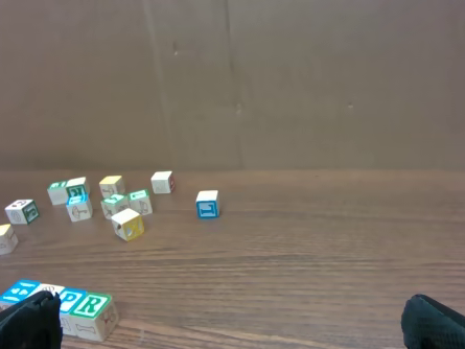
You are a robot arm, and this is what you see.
Assuming the green-faced cube at [94, 317] and the wooden cube at [126, 219] were identical in real size, which would cover fewer pixels, the green-faced cube at [94, 317] or the wooden cube at [126, 219]?
the wooden cube
After mirroring the image left-to-right, which would appear higher, the green-faced cube at [94, 317] or the blue-faced cube at [208, 196]?
the blue-faced cube
Which of the blue-faced cube at [208, 196] or the wooden cube at [126, 219] does not have the other one to its left, from the camera's view?
the wooden cube
If a cloth were dragged sideways across the view toward the left, which would be the final one it met, the blue-faced cube at [208, 196] or the wooden cube at [126, 219]?
the wooden cube
